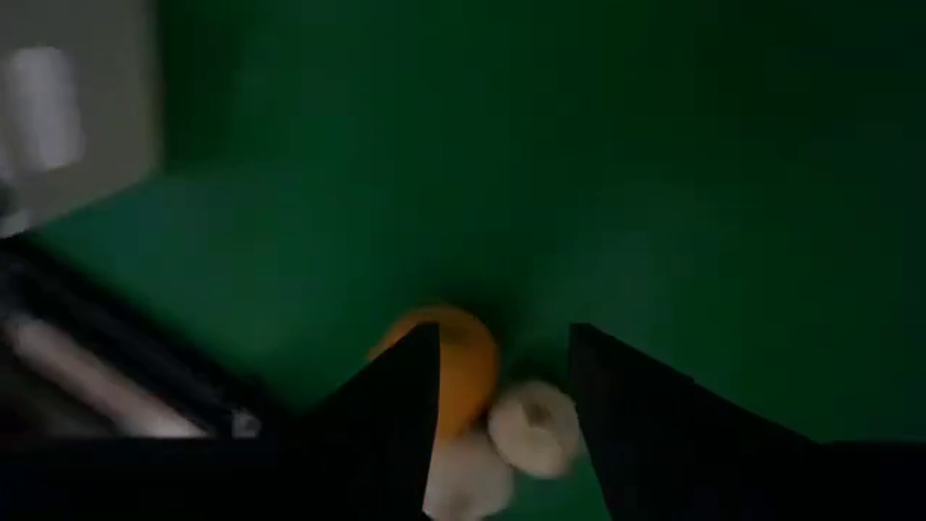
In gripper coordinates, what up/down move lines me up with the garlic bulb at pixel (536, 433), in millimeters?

Move the gripper 93 millimeters down.

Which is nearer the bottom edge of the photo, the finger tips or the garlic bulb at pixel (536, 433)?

The garlic bulb at pixel (536, 433) is closer to the bottom edge than the finger tips.

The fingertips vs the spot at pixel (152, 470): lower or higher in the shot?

The fingertips are higher in the shot.

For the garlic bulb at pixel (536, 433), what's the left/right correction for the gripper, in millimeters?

22 millimeters right, more or less.

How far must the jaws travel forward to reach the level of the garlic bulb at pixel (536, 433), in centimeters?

Around 8.2 centimeters to go.

